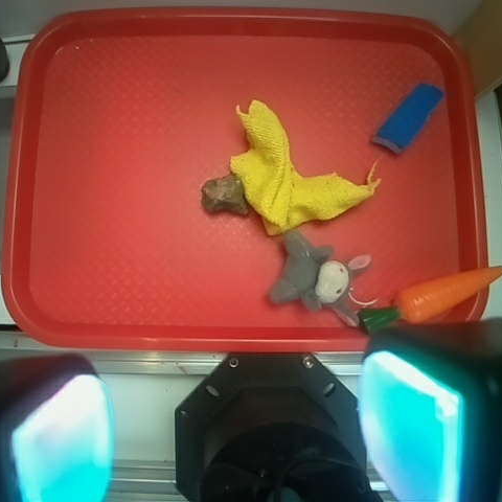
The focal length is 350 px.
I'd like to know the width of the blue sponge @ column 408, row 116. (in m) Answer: I'd estimate 0.029 meters.
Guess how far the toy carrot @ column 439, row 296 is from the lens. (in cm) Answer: The depth is 27.4 centimeters.
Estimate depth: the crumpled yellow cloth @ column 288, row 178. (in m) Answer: The crumpled yellow cloth @ column 288, row 178 sits about 0.274 meters away.
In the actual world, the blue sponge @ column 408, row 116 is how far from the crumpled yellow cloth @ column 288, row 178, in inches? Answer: My estimate is 4.9 inches.
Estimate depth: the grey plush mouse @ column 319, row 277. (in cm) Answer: I'd say 26.4 centimeters.
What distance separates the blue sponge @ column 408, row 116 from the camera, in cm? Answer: About 29.2 centimeters.
